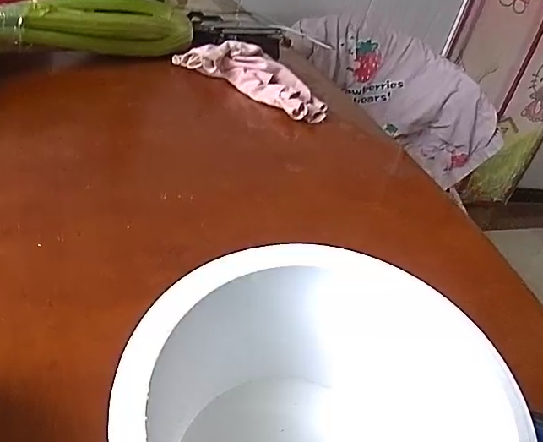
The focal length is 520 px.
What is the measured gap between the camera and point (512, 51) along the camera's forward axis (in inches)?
69.17

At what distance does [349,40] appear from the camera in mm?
1223

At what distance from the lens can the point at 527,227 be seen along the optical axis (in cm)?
239.9

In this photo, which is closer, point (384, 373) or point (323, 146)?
point (384, 373)

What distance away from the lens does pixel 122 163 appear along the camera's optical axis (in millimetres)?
423

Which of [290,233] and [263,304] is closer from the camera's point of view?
[263,304]

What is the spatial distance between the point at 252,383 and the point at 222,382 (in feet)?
0.04

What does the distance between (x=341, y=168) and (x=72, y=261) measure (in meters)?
0.29

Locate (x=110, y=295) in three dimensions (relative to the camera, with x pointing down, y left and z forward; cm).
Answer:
(4.4, 9.8, 30.4)

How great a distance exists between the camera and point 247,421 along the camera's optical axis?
14.4 centimetres

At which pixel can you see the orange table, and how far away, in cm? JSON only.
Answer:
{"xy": [33, 215], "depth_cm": 34.4}

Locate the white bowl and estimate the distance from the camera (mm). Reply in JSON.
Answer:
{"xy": [324, 410], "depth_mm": 153}

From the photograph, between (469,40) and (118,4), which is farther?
(469,40)

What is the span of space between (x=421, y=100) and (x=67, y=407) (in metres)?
1.22

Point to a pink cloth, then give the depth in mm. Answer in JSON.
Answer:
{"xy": [252, 76], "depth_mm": 601}

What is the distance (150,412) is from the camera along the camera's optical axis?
10.1 centimetres

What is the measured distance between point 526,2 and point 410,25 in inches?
21.03

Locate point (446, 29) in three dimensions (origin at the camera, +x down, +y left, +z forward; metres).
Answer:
(-0.653, -0.573, 1.573)

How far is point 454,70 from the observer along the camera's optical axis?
1.23m

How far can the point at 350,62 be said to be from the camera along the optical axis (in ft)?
4.14
